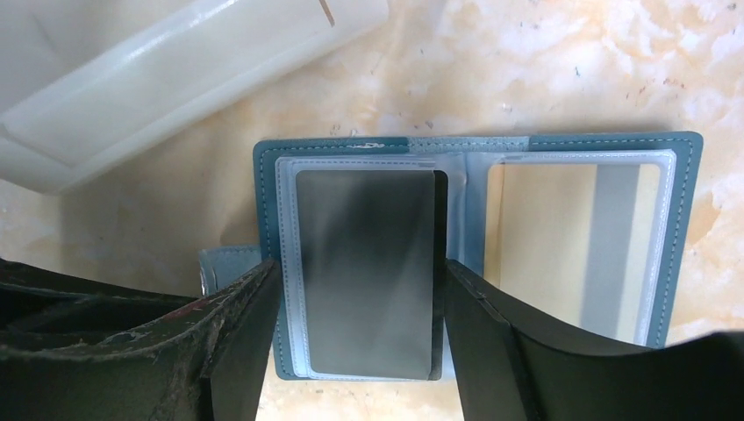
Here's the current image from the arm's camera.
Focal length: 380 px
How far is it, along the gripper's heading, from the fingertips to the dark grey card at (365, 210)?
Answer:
Approximately 1 cm.
